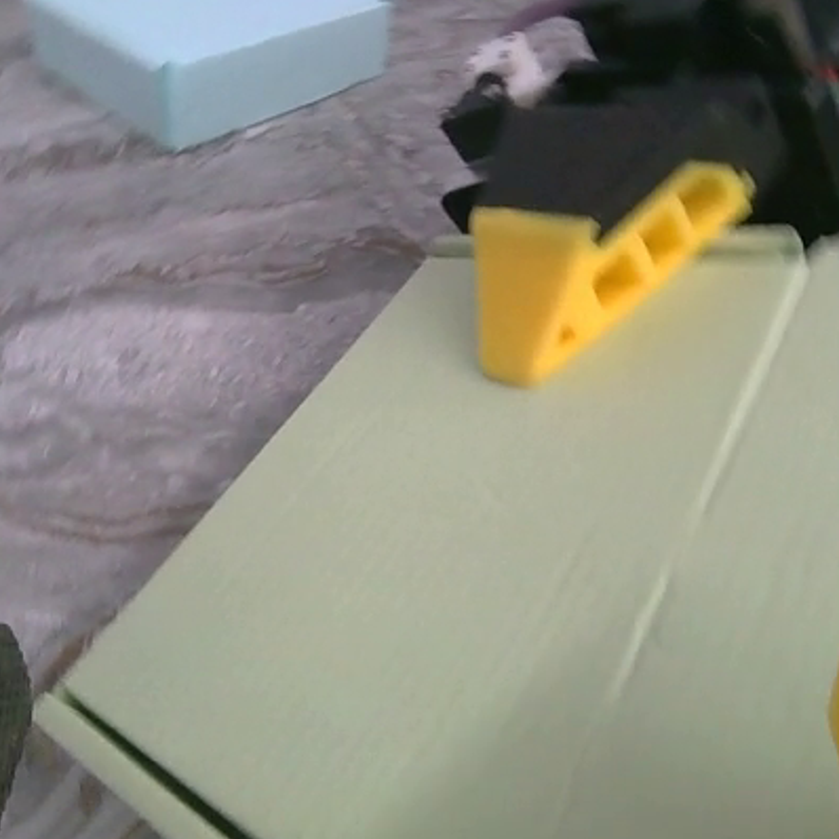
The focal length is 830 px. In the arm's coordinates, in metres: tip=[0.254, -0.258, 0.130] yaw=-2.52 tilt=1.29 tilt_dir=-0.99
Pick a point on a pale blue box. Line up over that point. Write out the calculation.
Pale blue box: pixel (203, 45)
Where the gripper would land: (381, 830)
Error right in the image ≈ -0.090 m
Error up in the image ≈ 0.328 m
Image right, in the arm's axes = (cos(yaw), sin(yaw)) = (cos(-2.52), sin(-2.52)) = (-0.813, -0.582)
Image up, in the arm's axes = (-sin(yaw), cos(yaw)) = (0.582, -0.813)
Move = error right × image right + error up × image up = -0.090 × (-0.813, -0.582) + 0.328 × (0.582, -0.813) = (0.264, -0.214) m
Target = tip + move = (0.254, -0.258) + (0.264, -0.214) = (0.518, -0.472) m
Distance to move = √(0.264² + (-0.214)²) = 0.340 m
Lined up before the move (within 0.02 m)? 0.340 ≥ 0.02, so no
